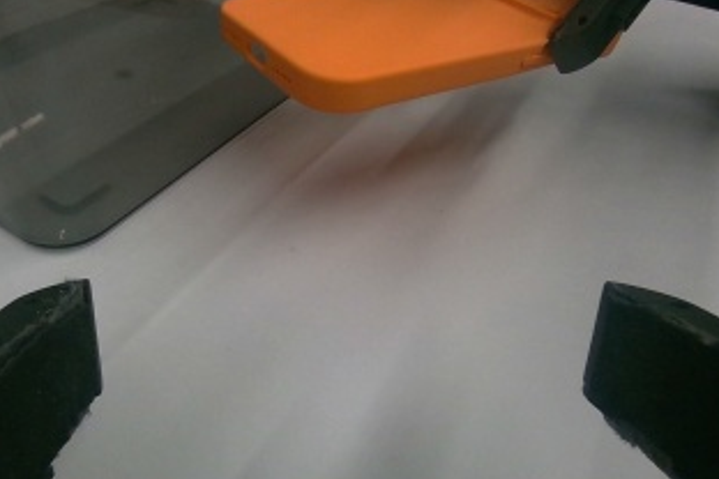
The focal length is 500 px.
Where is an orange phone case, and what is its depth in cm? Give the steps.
Pixel: (360, 49)
Edge pixels: (236, 50), (545, 50)
Span in pixels = 545 - 236 = 309 px
Real span ~ 10.8 cm
Depth = focal length * real span / span in pixels = 500 * 10.8 / 309 = 17.5 cm
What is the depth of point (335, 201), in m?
0.22
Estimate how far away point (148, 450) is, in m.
0.14
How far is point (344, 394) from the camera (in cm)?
16.3
